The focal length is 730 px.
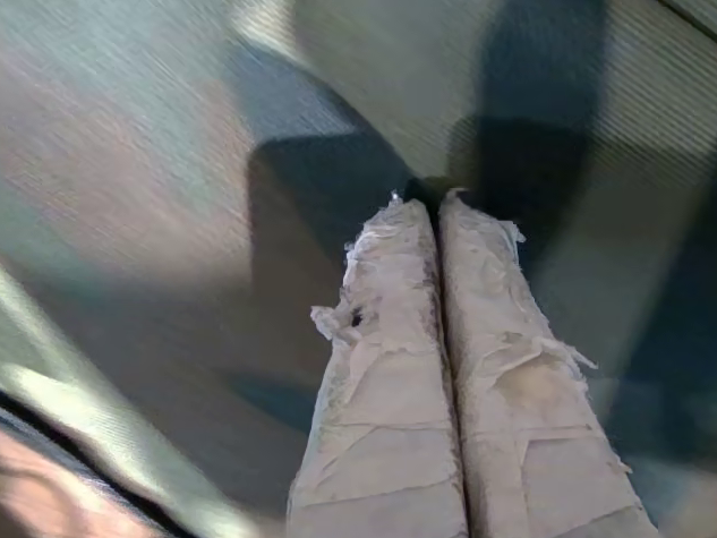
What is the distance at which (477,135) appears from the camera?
0.410ft

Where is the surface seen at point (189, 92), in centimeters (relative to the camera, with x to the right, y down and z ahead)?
(-3.1, -3.3, 13.4)

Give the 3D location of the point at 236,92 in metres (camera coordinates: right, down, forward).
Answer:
(-0.022, -0.032, 0.132)

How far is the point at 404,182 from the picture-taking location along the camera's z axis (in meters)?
0.134

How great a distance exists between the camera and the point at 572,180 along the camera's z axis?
126mm

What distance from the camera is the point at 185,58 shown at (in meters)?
0.130

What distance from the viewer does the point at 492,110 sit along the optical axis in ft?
0.399

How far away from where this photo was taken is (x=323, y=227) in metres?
0.144

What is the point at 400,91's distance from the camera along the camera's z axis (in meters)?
0.123

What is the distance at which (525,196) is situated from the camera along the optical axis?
5.10 inches

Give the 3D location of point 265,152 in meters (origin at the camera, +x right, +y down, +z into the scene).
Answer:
(-0.018, -0.022, 0.138)

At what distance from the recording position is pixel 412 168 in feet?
0.430

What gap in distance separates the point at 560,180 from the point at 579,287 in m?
0.023

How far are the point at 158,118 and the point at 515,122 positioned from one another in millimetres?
67
